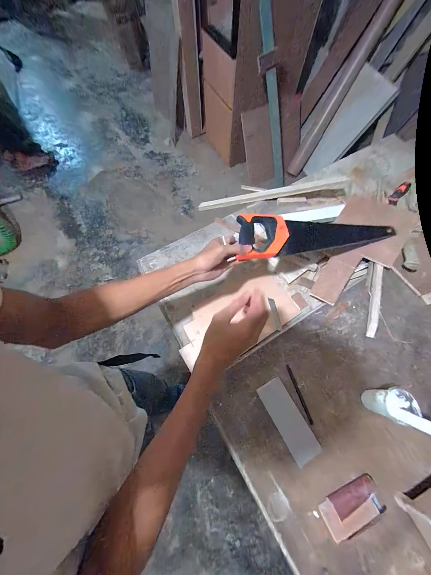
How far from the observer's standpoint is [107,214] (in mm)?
1820

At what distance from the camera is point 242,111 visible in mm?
1580

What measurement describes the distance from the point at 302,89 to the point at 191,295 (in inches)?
80.29

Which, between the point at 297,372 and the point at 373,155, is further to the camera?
the point at 373,155

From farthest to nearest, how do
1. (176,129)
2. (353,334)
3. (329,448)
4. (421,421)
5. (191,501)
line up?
(176,129), (191,501), (353,334), (329,448), (421,421)

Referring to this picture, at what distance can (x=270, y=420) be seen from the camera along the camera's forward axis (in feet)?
1.59

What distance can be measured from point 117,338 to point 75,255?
2.656ft

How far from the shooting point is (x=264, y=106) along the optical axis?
59.74 inches

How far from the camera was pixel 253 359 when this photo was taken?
54.4 cm

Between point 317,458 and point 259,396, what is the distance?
0.17 meters

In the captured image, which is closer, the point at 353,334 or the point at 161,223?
the point at 353,334

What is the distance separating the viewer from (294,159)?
185.4 centimetres

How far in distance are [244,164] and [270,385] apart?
207.7 cm

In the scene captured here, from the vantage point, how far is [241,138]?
185.8 centimetres

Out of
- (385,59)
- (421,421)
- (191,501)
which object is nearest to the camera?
(421,421)

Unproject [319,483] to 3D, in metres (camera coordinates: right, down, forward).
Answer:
(0.221, 0.417, 0.449)

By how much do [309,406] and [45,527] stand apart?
0.50 meters

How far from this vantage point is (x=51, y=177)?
202.4cm

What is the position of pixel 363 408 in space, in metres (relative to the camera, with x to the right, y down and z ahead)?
(0.348, 0.285, 0.497)

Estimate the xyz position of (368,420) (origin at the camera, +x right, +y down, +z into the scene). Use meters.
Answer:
(0.354, 0.308, 0.488)

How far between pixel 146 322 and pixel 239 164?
1699 millimetres

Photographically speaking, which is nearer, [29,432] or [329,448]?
[29,432]

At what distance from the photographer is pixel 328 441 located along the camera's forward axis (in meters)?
0.47
